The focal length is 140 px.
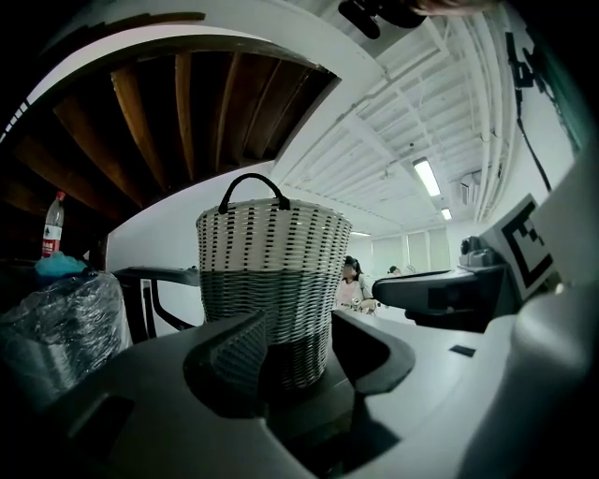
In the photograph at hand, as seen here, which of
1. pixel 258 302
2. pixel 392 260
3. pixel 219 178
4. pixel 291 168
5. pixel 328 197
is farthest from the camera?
pixel 392 260

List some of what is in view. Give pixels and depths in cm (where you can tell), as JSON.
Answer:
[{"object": "white beamed ceiling", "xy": [374, 140], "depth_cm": 124.6}, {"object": "white wall", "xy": [154, 248]}]

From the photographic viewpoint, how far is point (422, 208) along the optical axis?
3060 mm

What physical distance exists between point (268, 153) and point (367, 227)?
170.47 inches

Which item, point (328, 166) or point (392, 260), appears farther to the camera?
point (392, 260)

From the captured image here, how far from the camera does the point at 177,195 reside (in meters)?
1.163

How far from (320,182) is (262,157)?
1.226 m

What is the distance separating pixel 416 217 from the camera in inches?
147.96

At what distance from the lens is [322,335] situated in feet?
1.017

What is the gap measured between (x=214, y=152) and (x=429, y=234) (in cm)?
631.0

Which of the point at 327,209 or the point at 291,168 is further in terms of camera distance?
the point at 291,168

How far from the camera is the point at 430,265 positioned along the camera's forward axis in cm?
398.2

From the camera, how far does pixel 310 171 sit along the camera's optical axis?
2.206 m

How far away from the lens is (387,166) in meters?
1.620

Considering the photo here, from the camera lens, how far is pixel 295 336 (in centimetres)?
26.1

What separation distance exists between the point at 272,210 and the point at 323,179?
8.016 feet

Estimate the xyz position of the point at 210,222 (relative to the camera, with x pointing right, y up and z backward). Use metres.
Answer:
(-0.189, 0.039, -0.271)

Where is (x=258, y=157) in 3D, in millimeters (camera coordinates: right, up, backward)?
(-509, 1054, -1603)
